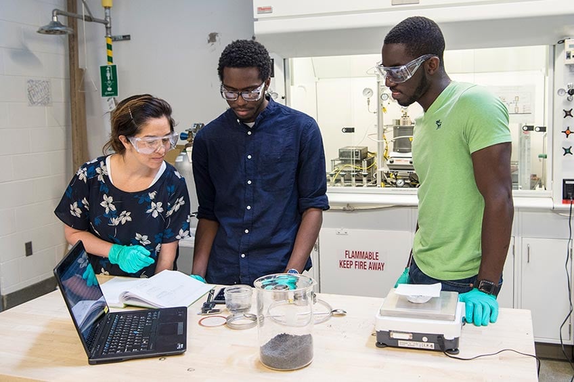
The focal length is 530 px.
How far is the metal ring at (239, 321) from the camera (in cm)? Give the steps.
Endpoints: (226, 321), (257, 321)
Real size ≈ 9.0 cm
Size in the image = 257 - 226 = 31 px
Depth = focal length · real size / size in the image = 530 · 9.0 / 31 = 153.9 cm
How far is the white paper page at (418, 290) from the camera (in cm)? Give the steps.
Endpoints: (394, 291), (440, 290)
Real size ≈ 12.2 cm
Size in the image = √((440 - 394)² + (291 - 290)²) = 46 px
Depth = focal length · real size / size in the image = 530 · 12.2 / 46 = 140.6 cm
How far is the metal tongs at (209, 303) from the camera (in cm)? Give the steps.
Endpoints: (211, 289), (211, 314)
Real size ≈ 7.8 cm
Size in the image = 314 - 289 = 25 px
Depth = focal length · real size / size in the image = 530 · 7.8 / 25 = 165.4 cm
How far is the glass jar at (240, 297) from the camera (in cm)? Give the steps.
Endpoints: (224, 296), (253, 296)
Real size ≈ 8.9 cm
Size in the image = 253 - 224 = 29 px
Depth = focal length · real size / size in the image = 530 · 8.9 / 29 = 162.7 cm
